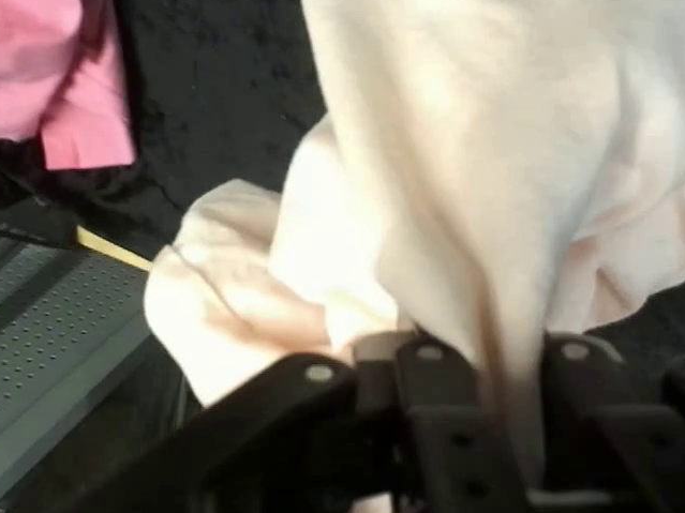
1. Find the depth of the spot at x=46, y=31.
39.0 centimetres
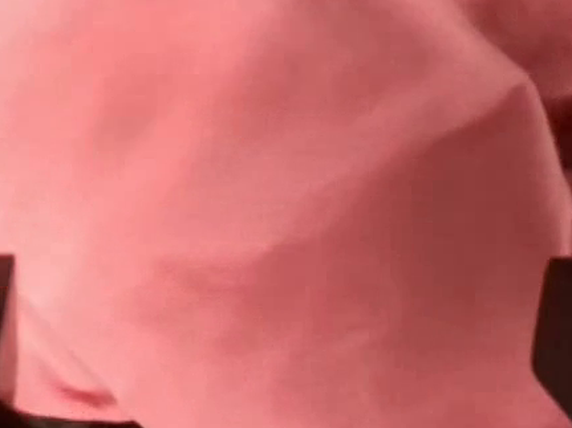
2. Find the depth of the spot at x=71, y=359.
23.1 centimetres
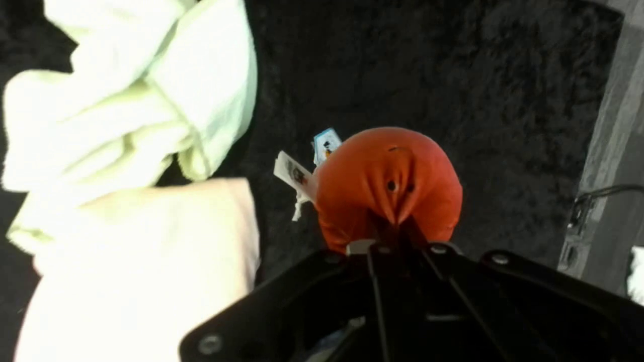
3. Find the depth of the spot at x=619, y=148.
138.8 centimetres
